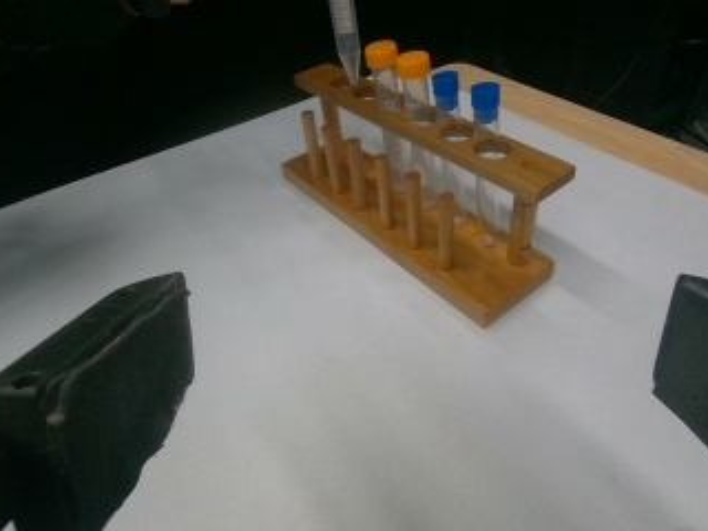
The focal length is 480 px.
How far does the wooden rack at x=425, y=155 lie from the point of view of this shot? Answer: 32.0 centimeters
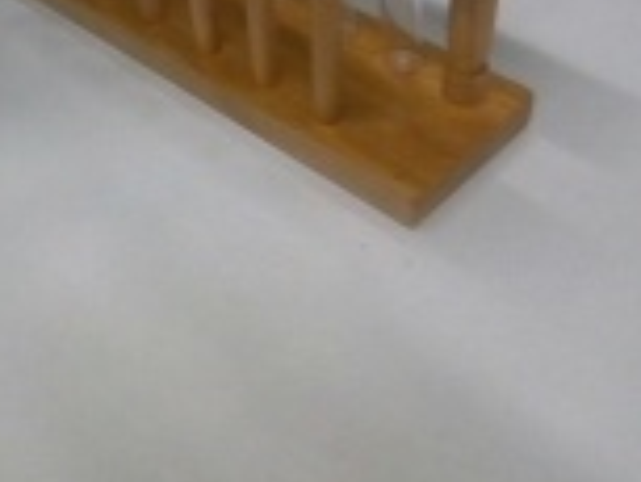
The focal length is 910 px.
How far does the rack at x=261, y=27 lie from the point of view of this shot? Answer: 30.8 centimeters
